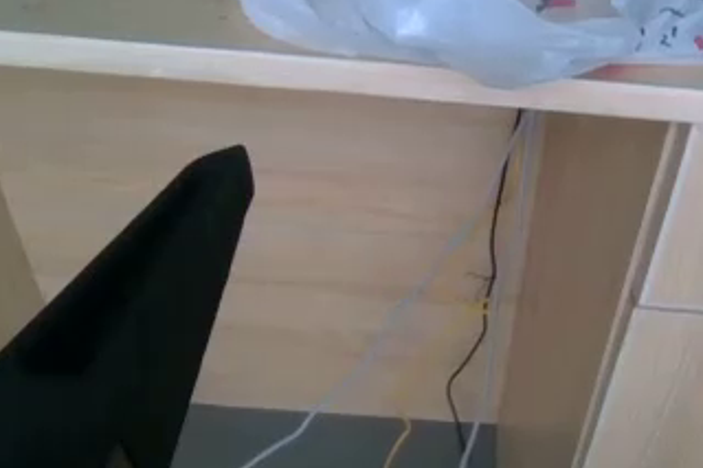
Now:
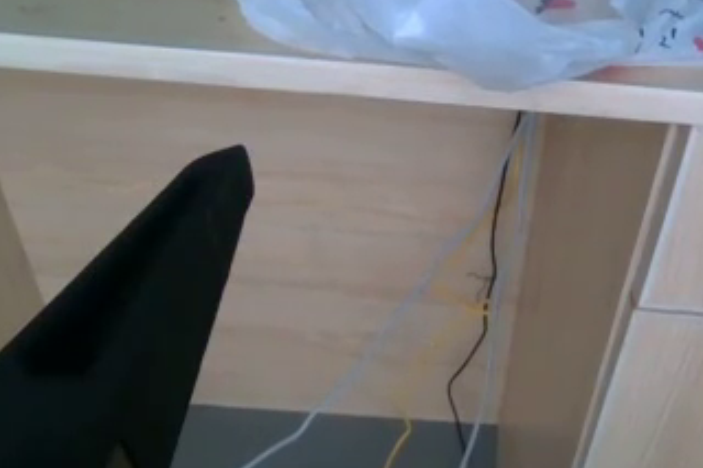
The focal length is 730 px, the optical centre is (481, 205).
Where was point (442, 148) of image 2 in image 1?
[442, 147]
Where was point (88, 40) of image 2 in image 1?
[91, 38]
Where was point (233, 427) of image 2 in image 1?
[233, 427]
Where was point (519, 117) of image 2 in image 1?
[520, 115]
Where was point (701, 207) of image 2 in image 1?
[702, 205]
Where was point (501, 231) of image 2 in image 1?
[501, 231]
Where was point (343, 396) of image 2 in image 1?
[343, 395]
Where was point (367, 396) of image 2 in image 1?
[367, 395]
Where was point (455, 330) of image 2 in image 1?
[455, 330]
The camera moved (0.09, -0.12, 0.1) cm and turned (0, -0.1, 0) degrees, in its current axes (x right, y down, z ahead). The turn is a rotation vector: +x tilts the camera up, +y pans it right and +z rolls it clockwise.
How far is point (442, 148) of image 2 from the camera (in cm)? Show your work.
In image 1: (442, 147)
Lens distortion: small
Corrected for the turn = (442, 147) rotated by (0, 0.1, 0) degrees = (443, 147)
Disparity in x = 443 - 442 = 1 px, too small to triangulate
Estimated depth ≈ 93.5 cm
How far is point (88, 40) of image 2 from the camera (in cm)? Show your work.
In image 1: (91, 38)
Lens distortion: small
Corrected for the turn = (91, 38) rotated by (0, 0.1, 0) degrees = (93, 38)
Disparity in x = 93 - 88 = 5 px, too small to triangulate
Estimated depth ≈ 34.8 cm
